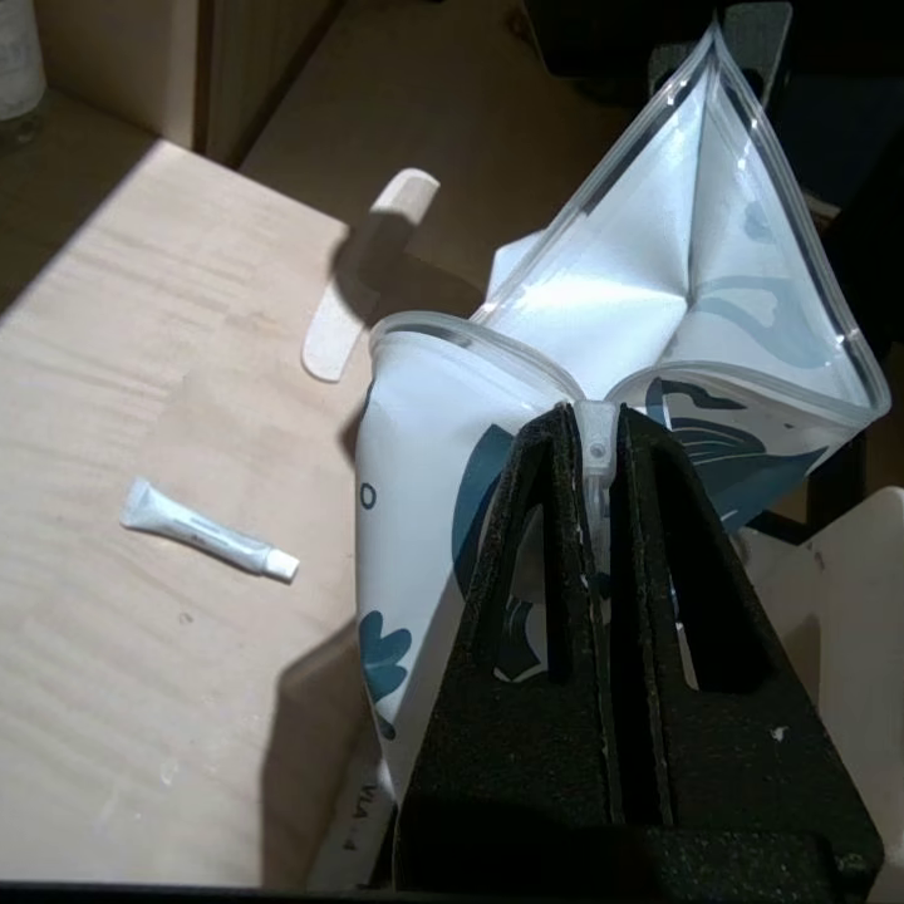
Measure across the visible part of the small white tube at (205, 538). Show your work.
Physical size ≈ 7.2 cm
Edges: (126, 498), (291, 581)
Apparent size = √((291 - 126)² + (581 - 498)²) = 185 px
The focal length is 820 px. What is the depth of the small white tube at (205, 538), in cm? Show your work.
Distance = focal length × physical size / apparent size = 820 × 7.2 / 185 = 31.9 cm
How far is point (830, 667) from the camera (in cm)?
30.2
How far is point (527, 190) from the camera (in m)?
1.694
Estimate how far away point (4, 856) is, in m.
0.260
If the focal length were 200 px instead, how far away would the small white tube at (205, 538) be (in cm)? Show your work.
Distance = focal length × physical size / apparent size = 200 × 7.2 / 185 = 7.8 cm
